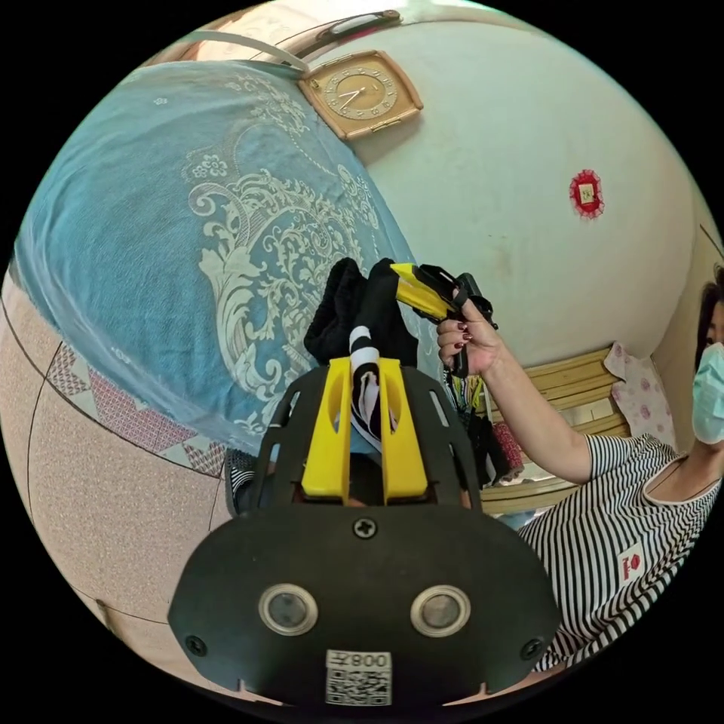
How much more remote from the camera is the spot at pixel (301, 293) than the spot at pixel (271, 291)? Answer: roughly 0.047 meters
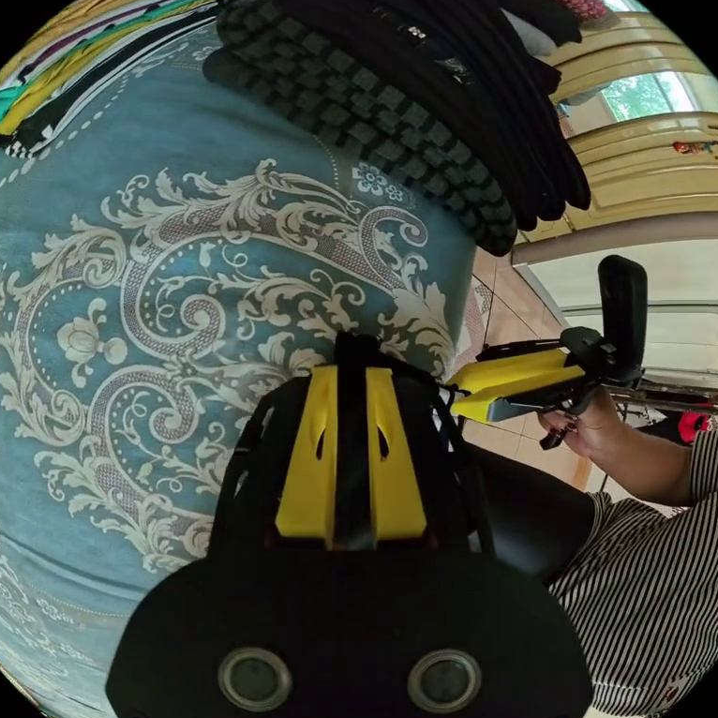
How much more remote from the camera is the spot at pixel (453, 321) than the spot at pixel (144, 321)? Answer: roughly 0.140 meters
